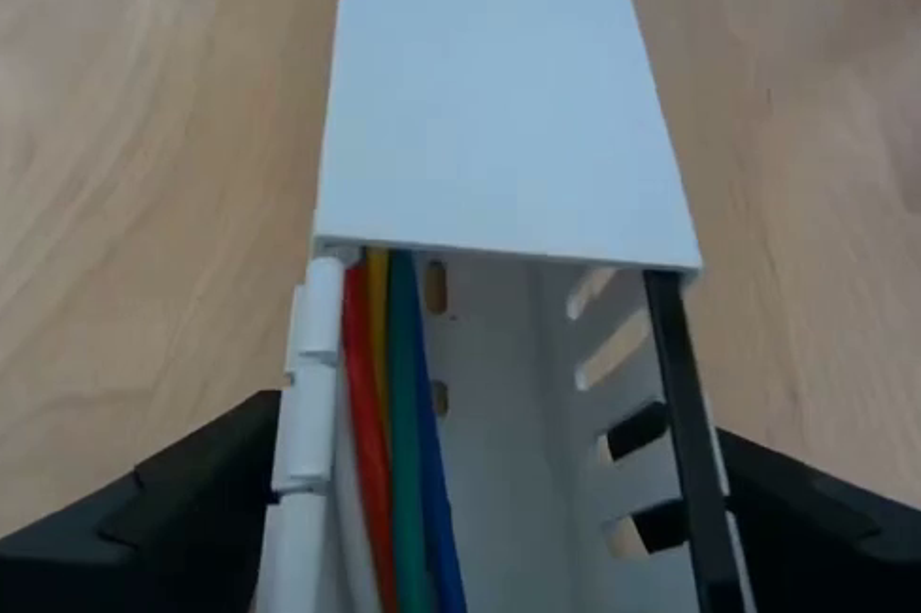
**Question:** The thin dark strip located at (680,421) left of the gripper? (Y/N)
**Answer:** N.

